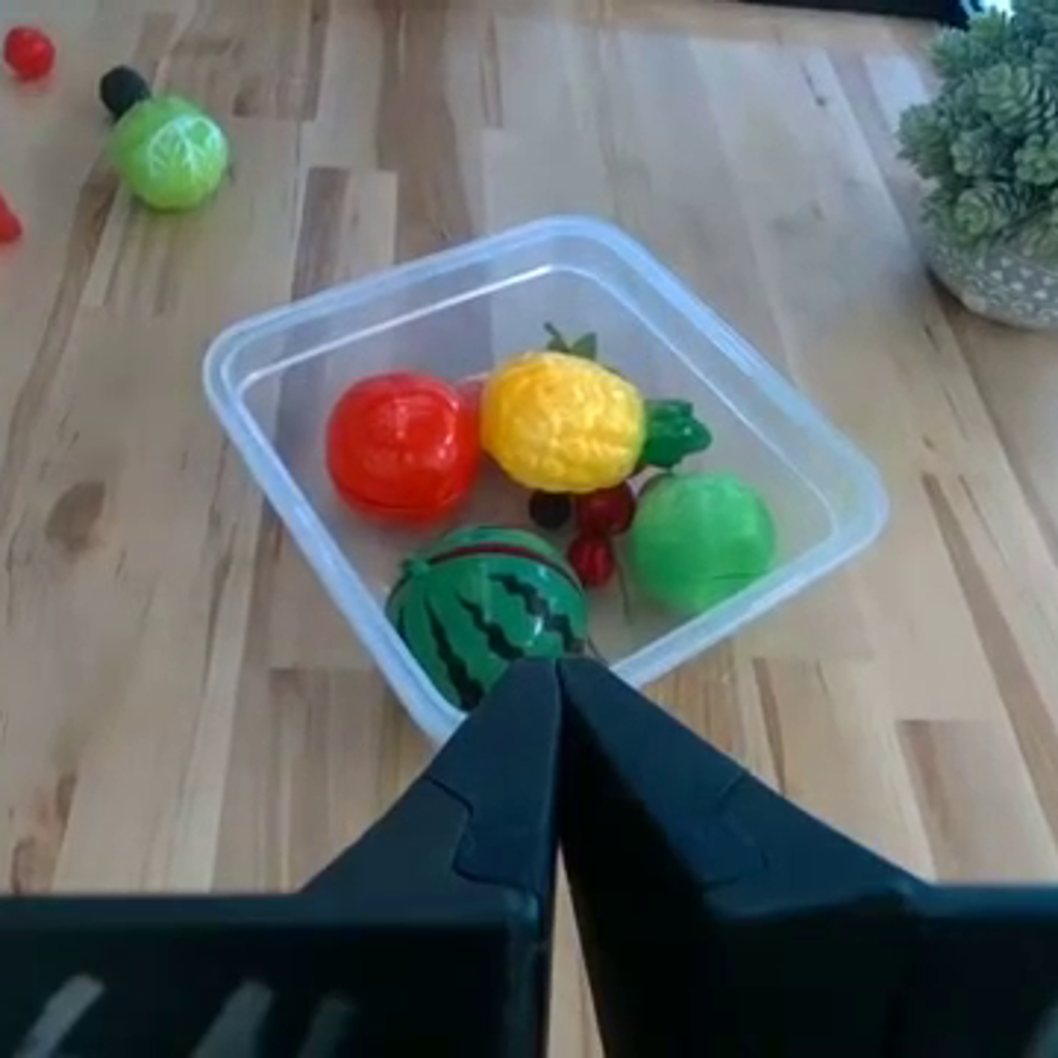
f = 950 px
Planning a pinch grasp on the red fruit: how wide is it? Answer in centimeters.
5.6 centimetres
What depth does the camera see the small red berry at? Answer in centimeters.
52.0 centimetres
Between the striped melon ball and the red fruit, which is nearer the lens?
The striped melon ball
